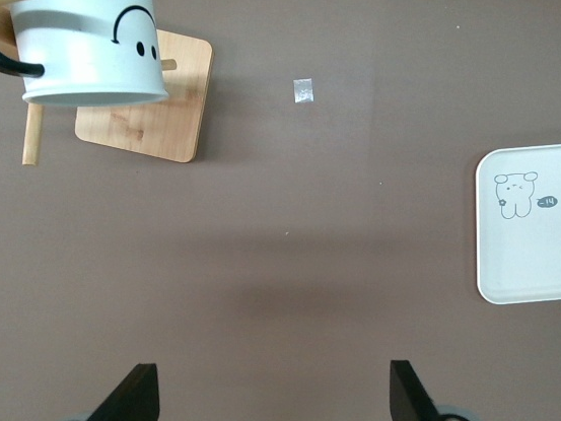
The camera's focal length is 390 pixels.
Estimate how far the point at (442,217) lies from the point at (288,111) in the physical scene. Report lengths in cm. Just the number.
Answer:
25.8
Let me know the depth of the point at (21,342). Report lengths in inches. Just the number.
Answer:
23.3
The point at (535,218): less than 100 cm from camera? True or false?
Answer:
true
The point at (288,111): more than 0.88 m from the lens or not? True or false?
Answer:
false
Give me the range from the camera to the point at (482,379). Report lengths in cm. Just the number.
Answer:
56.3
